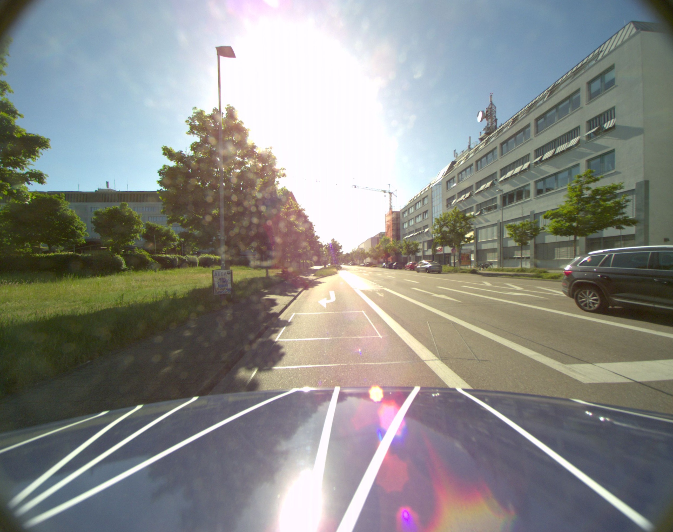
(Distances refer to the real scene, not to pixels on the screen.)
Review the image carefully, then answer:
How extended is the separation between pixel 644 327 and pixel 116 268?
34144 millimetres

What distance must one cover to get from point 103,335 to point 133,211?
1203 inches

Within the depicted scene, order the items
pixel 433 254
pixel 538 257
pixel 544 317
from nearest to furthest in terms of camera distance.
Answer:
pixel 544 317, pixel 538 257, pixel 433 254

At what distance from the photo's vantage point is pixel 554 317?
642cm

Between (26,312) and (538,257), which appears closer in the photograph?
(26,312)

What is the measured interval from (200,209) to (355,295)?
25.8 ft

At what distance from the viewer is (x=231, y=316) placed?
7.00m

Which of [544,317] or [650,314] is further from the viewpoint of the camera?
[544,317]

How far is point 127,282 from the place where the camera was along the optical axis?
655 inches

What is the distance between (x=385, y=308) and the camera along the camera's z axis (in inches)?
327

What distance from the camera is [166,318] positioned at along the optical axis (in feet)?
19.0

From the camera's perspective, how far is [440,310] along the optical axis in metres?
7.78

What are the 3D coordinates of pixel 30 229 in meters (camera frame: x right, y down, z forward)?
(-33.96, -4.30, 26.10)

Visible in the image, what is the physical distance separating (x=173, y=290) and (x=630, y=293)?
728 inches

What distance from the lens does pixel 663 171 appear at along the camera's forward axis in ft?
58.7

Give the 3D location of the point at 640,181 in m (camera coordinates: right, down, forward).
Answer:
(23.06, -6.59, 18.02)

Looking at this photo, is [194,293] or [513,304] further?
[194,293]

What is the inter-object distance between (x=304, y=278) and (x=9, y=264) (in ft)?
91.0

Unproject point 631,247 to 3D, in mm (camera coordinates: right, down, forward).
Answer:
(23633, -1663, 19024)

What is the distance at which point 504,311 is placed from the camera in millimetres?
7275

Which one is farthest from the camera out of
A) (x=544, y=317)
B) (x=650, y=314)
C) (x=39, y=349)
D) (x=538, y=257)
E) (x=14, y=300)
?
(x=538, y=257)

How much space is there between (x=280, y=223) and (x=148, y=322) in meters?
7.28

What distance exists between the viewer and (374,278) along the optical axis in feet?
73.0
